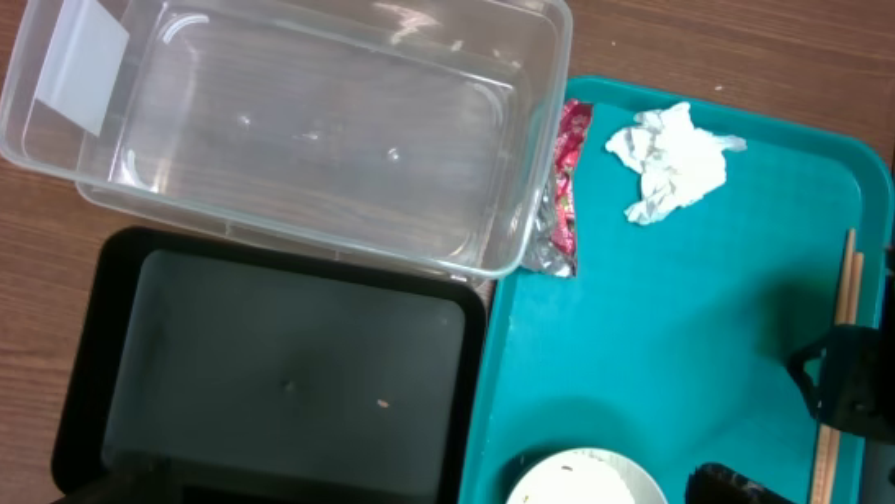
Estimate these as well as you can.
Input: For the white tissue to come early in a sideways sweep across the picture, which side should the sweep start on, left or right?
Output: Right.
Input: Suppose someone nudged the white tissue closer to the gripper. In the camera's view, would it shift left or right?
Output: Left.
